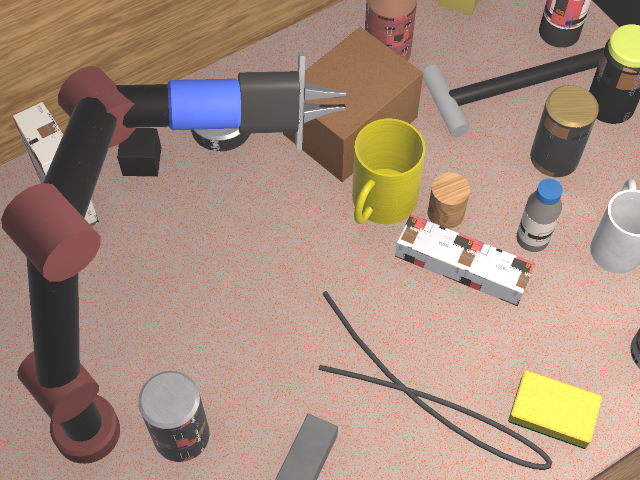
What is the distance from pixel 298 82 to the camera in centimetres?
107.0

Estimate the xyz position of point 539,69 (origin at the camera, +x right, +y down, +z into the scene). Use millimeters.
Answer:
(308, -239, 1457)

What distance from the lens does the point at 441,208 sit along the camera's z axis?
132.0 cm

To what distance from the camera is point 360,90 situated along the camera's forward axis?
1346 mm

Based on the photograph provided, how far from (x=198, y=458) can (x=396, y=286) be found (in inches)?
12.86

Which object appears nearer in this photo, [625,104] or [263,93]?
[263,93]

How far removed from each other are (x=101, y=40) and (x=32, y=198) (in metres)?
0.735

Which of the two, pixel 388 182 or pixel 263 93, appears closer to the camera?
pixel 263 93

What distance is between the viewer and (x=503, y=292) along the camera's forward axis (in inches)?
50.72

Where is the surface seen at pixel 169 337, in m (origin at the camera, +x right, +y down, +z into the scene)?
(-0.186, 0.120, 1.281)

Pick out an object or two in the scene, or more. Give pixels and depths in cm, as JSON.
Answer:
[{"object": "mug", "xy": [615, 241], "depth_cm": 127.0}]

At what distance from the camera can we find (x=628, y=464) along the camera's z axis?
2.099 metres

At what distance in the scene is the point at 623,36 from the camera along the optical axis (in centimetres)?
134.2

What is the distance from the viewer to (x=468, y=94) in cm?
143.8

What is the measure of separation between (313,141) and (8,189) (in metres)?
0.412

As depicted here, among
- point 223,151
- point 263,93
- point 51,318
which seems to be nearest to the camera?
point 51,318

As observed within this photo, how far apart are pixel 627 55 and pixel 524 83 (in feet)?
0.547

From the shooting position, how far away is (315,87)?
1.089m
